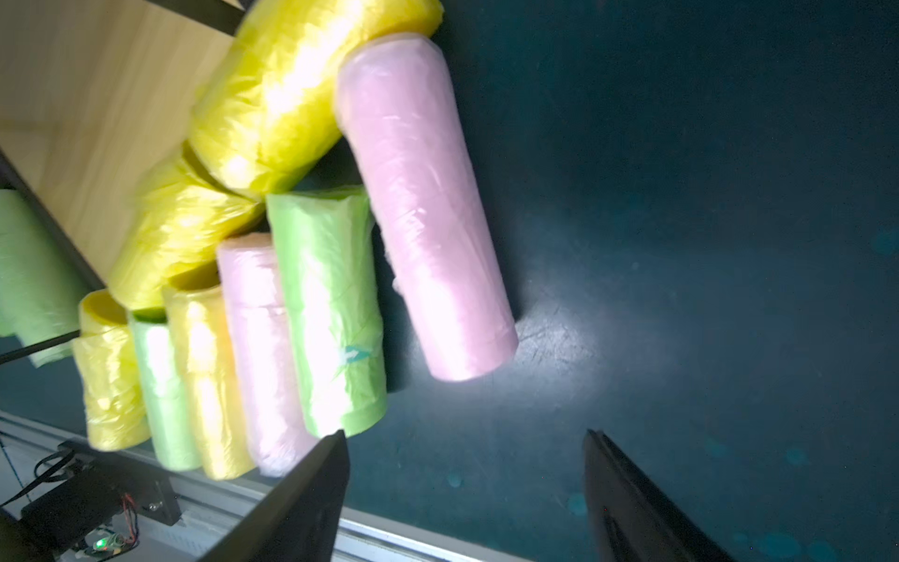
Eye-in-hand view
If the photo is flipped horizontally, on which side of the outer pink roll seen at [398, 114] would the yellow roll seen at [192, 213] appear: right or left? right
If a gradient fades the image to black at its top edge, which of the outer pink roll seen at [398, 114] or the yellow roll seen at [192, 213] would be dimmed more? the outer pink roll
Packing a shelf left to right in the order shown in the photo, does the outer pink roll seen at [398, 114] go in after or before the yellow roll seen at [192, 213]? after
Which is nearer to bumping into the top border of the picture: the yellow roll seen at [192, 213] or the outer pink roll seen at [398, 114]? the outer pink roll
